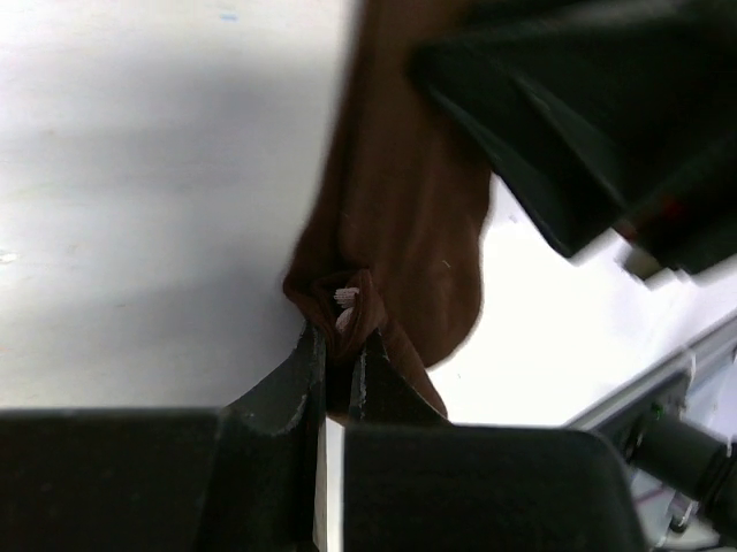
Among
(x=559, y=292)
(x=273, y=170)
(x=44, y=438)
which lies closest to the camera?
(x=44, y=438)

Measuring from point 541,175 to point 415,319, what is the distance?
75mm

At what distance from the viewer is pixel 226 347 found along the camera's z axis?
14.9 centimetres

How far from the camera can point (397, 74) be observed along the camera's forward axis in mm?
145

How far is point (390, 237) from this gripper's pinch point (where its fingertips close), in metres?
0.038

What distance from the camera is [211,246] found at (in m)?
0.135

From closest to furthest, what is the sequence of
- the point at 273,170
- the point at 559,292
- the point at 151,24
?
the point at 151,24 < the point at 273,170 < the point at 559,292

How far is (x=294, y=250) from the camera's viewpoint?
15.2 centimetres

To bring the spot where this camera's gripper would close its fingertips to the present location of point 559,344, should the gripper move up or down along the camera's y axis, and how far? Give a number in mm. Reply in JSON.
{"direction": "down", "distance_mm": 24}

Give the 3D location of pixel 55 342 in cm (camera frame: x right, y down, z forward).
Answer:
(-8.3, 1.7, 11.8)

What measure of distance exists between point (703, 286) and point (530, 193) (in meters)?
0.406

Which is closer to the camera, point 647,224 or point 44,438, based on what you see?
point 44,438

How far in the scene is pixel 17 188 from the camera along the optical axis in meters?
0.104

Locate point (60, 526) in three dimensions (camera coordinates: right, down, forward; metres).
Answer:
(-0.020, 0.016, 0.029)

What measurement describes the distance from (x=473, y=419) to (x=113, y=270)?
0.205 m

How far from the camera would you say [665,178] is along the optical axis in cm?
10.5

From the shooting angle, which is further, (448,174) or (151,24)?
(448,174)

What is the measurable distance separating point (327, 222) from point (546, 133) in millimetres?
73

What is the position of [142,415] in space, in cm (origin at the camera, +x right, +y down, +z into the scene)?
(-1.7, 1.1, 3.4)

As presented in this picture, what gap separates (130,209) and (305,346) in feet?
0.194

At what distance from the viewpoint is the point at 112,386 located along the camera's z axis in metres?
0.131

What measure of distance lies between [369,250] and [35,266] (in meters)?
0.096

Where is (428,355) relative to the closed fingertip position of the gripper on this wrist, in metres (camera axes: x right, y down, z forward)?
(0.033, 0.015, 0.044)

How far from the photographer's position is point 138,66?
0.360 feet

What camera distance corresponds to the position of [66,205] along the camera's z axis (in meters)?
0.110

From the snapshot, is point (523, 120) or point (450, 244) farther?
point (450, 244)

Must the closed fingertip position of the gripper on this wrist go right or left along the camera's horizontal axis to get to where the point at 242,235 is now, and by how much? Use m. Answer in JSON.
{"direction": "left", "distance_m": 0.033}
